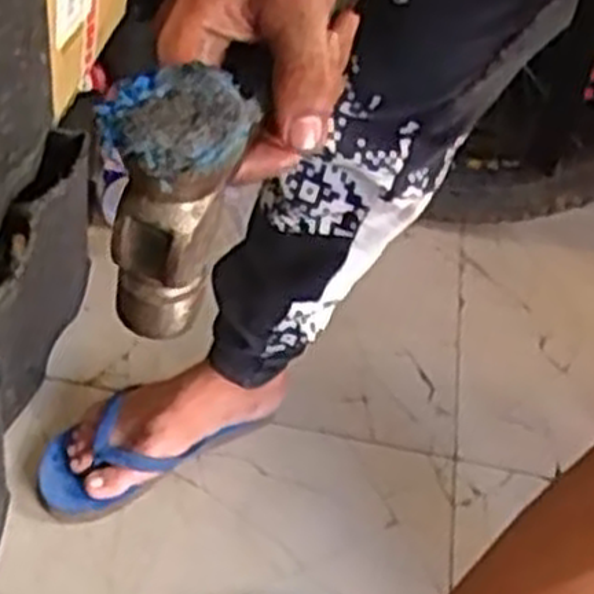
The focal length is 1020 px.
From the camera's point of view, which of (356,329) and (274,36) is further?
(356,329)

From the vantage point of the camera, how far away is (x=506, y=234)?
136.7 cm

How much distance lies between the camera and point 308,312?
3.106 feet

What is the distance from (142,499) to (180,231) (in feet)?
2.26

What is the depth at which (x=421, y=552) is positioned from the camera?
0.98 m

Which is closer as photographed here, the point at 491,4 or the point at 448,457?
the point at 491,4

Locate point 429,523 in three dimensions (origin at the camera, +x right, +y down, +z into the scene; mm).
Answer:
(130, 222, 1013)

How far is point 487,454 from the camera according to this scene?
3.566 feet

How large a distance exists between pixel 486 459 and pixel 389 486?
11.3cm

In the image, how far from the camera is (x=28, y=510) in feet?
3.18

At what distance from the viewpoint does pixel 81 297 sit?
1159 millimetres

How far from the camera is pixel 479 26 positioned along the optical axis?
0.69m

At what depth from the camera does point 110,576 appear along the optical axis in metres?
0.92

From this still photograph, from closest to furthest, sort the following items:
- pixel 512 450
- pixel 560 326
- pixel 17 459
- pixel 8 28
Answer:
pixel 8 28 → pixel 17 459 → pixel 512 450 → pixel 560 326

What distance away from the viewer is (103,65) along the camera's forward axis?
1.36 meters

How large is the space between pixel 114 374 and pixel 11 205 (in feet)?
0.75

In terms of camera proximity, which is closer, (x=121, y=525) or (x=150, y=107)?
(x=150, y=107)

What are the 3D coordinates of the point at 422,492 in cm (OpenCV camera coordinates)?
(12.6, 19.7, 103.8)

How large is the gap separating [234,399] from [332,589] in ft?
0.66

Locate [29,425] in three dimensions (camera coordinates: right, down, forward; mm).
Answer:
(-270, 130, 1017)

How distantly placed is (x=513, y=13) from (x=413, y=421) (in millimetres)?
534

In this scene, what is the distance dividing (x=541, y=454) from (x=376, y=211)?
0.40 m

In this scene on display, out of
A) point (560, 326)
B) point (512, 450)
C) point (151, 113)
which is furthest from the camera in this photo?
point (560, 326)
